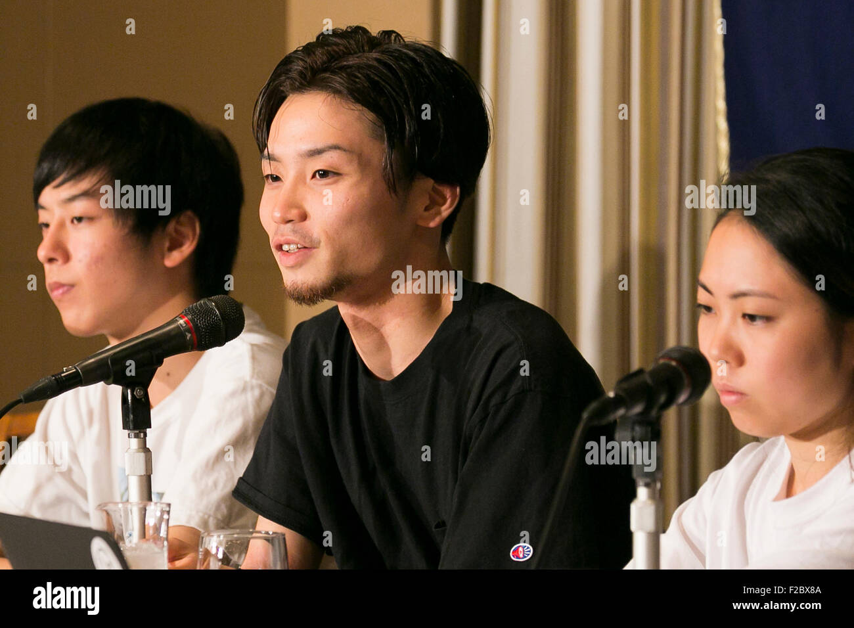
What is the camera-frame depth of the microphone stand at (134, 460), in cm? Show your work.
Edge pixels: (146, 356), (134, 541)
Real span parallel to the image plane ≈ 21.6 cm
Span in the image = sqrt((146 - 134)^2 + (541 - 356)^2) = 185 px
Focal length ≈ 940 px
Distance = focal length * real span / span in the image = 940 * 21.6 / 185 = 109.8 cm
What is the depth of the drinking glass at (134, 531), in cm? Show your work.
Edge pixels: (99, 510), (170, 510)
Real span parallel to the image plane ≈ 7.8 cm
Span in the image = 170 - 99 = 71 px
Distance = focal length * real span / span in the image = 940 * 7.8 / 71 = 103.3 cm
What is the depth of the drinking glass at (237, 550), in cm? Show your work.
Edge pixels: (198, 549), (286, 549)
Real span parallel to the image plane ≈ 9.5 cm
Span in the image = 286 - 198 = 88 px
Distance = focal length * real span / span in the image = 940 * 9.5 / 88 = 101.5 cm
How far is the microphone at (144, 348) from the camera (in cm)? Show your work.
Edge pixels: (21, 394), (243, 313)
Real span parallel to the image plane ≈ 27.9 cm
Span in the image = sqrt((243 - 21)^2 + (394 - 313)^2) = 236 px
Distance = focal length * real span / span in the image = 940 * 27.9 / 236 = 111.1 cm
